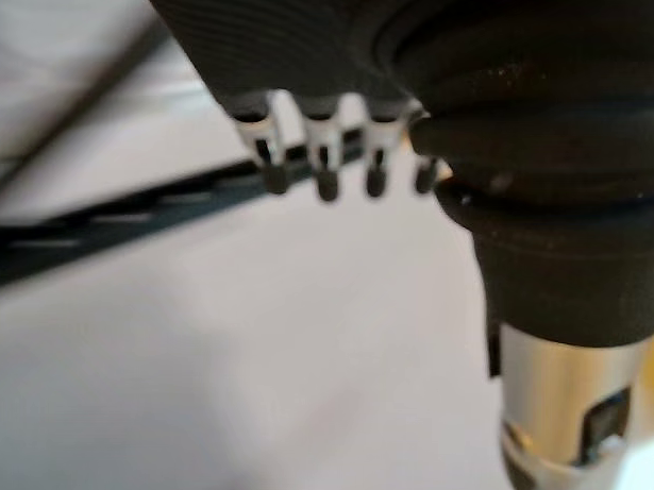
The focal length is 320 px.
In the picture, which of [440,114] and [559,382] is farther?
[559,382]

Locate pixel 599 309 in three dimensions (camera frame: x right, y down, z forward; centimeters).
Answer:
(9.9, 2.4, 11.3)

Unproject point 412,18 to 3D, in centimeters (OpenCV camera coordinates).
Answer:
(2.0, -5.4, 7.9)

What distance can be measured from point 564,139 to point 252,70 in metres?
0.095

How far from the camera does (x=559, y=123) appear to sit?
3.28 inches

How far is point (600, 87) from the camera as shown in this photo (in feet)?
0.261

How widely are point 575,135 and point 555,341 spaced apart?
0.087m

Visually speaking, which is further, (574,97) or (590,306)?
(590,306)

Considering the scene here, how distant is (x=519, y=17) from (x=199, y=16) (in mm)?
72

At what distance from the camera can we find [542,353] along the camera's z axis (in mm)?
134

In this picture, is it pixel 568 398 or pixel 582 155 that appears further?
pixel 568 398

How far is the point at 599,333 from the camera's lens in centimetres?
11.8

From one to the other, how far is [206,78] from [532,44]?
10.4 centimetres

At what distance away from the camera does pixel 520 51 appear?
2.52 inches

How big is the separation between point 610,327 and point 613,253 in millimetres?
41

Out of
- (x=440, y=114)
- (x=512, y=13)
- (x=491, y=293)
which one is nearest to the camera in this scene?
(x=512, y=13)

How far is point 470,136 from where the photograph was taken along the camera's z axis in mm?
75

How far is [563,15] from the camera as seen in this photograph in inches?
3.02

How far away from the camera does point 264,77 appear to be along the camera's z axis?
0.122m

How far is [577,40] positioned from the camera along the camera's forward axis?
78 millimetres

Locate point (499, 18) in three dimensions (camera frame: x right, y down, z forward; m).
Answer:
(0.034, -0.044, 0.064)

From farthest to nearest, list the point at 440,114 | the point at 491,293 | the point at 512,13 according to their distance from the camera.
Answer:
the point at 491,293 → the point at 440,114 → the point at 512,13

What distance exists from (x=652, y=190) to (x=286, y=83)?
0.440 ft
